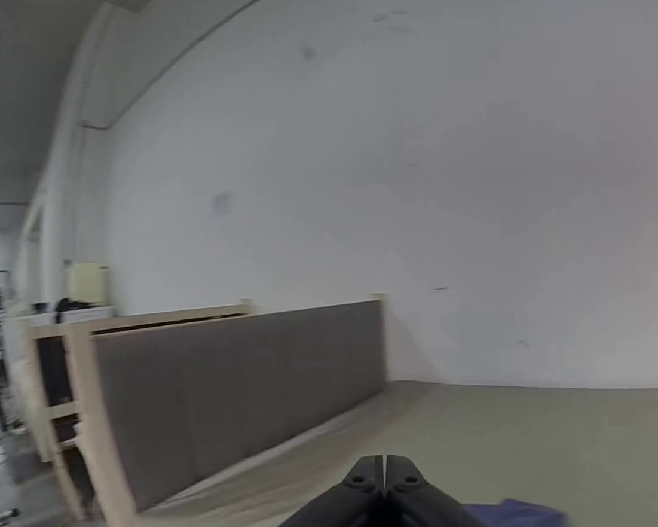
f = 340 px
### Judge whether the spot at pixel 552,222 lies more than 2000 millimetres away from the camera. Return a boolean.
False

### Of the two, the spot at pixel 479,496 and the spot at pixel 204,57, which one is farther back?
The spot at pixel 204,57

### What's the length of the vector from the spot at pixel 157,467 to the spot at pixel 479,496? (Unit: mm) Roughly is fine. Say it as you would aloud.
Six hundred thirty-two millimetres

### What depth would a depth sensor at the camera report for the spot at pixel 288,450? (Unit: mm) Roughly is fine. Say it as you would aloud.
Seven hundred seventy-five millimetres

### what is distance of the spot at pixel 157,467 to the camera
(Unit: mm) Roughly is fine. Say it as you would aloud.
Five hundred forty-two millimetres

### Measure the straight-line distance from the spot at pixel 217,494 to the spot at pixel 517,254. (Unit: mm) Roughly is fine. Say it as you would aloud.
One thousand two hundred thirty-three millimetres

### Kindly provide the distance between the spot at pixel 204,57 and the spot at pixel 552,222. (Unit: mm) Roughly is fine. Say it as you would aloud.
Two thousand eight hundred seventy-seven millimetres

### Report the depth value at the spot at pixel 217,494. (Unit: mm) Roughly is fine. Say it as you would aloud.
Five hundred sixty-five millimetres

